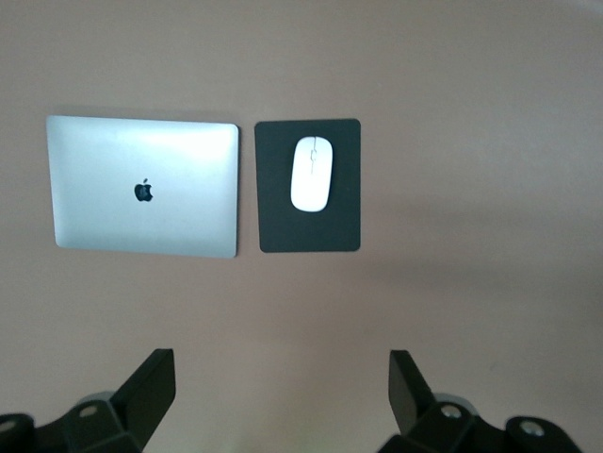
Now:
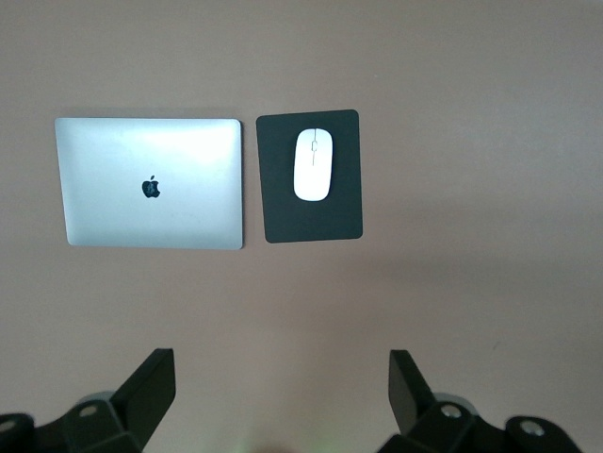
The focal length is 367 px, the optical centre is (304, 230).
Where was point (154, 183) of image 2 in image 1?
[147, 187]
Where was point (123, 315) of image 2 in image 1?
[111, 320]
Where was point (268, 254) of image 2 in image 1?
[262, 263]
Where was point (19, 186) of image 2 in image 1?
[7, 184]
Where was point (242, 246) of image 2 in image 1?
[236, 255]
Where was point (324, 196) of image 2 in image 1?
[322, 207]
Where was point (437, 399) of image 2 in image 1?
on the gripper
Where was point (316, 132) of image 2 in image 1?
[315, 141]
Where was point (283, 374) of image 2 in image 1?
[273, 386]
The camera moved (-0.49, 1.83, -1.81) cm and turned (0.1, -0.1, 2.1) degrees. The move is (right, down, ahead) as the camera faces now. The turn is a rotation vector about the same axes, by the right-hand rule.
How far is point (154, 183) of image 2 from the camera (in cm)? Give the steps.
Match in image 1: (147, 187)
Lens distortion: small
Without the rotation = (147, 187) rotated by (-0.1, 0.1, -2.1) degrees = (146, 193)
Parallax in y = 193 − 183 = 10 px
Pixels from centre = 193 − 230 = -37 px
Depth = (focal length × move down − pixels from centre × move ahead) ÷ parallax = (367 × 1.83 − (-37) × (-1.81)) ÷ 10 = (671.61 − 66.97) ÷ 10 = 604.64 ÷ 10 = 60.5 cm
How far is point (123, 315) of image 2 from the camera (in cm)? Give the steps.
Match in image 1: (111, 320)
Lens distortion: small
Without the rotation = (111, 320) rotated by (-0.1, 0.1, -2.1) degrees = (115, 328)
Parallax in y = 328 − 315 = 13 px
Pixels from centre = 328 − 230 = 98 px
Depth = (focal length × move down − pixels from centre × move ahead) ÷ parallax = (367 × 1.83 − 98 × (-1.81)) ÷ 13 = (671.61 − (-177.38)) ÷ 13 = 848.99 ÷ 13 = 65.3 cm
